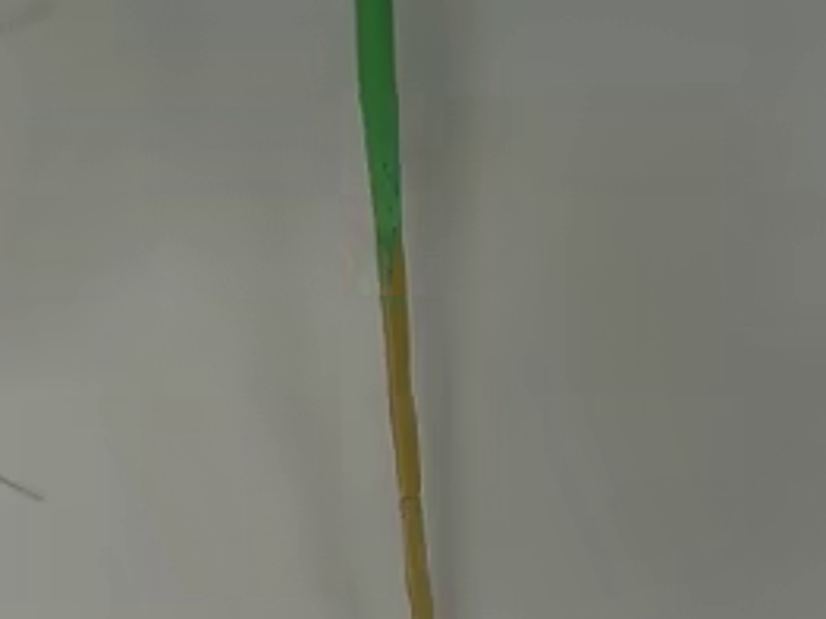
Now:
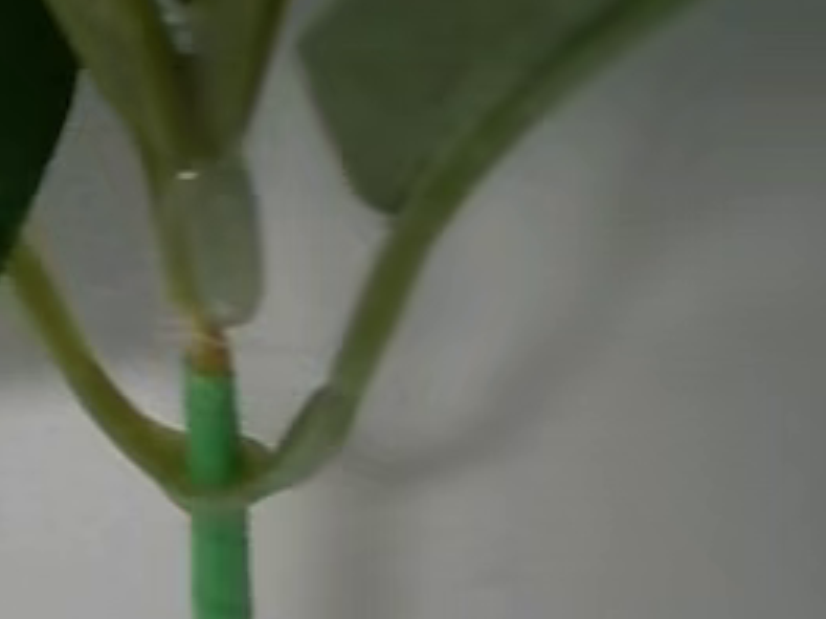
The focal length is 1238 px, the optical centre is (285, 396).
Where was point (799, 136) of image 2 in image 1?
out of view
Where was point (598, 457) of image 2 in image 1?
out of view
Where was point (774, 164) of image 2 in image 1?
out of view
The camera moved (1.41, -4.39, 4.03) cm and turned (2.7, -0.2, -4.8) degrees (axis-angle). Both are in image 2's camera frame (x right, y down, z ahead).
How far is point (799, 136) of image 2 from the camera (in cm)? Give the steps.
In image 1: out of view, so can't triangulate
Estimated depth ≈ 7.6 cm
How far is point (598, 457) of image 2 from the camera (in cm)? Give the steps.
In image 1: out of view, so can't triangulate
Estimated depth ≈ 8.5 cm
